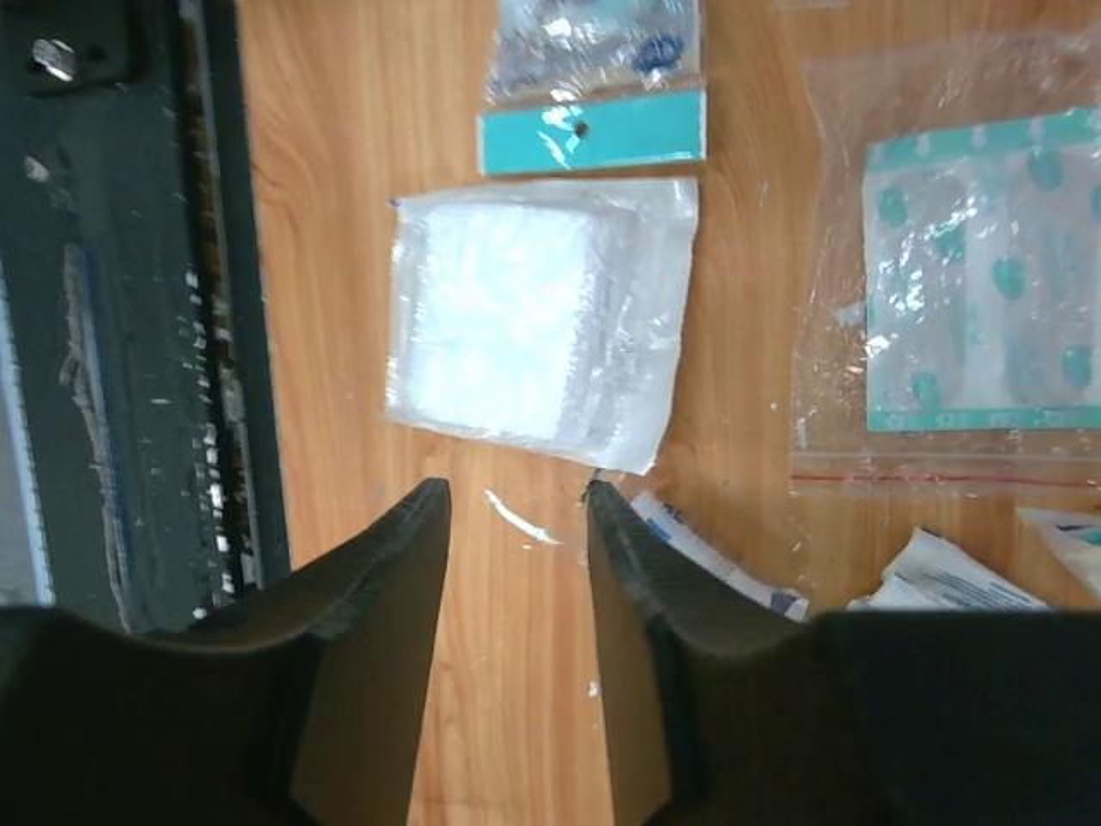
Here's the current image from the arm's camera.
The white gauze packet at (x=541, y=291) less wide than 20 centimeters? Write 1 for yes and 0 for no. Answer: 1
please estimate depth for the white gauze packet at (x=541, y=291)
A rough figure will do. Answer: 0.23 meters
